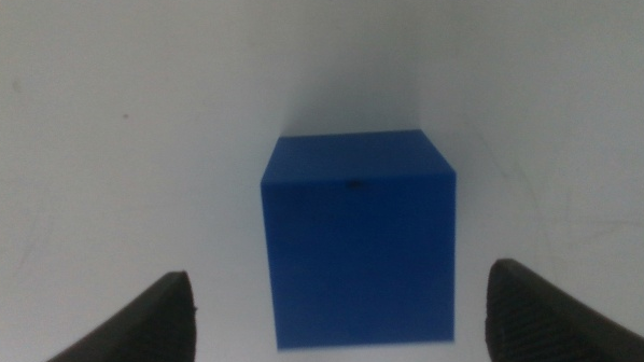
Answer this for the image: the surface at 373,108 closer to the camera than the surface at 269,329?
Yes.
At what distance from the camera does the surface at 140,199 appear? Tell me briefly.
174 millimeters or so.
depth of the surface at 103,181
Tell me briefly.
I'd estimate 172 millimeters.
Does the surface at 616,155 sit beyond the 400 millimeters mark from the camera?
No.
From the camera's point of view, is the surface at 227,212 more than 90 millimeters away?
Yes.
Give me the depth of the surface at 503,161. Tell me briefly.
It's roughly 171 millimeters from the lens.
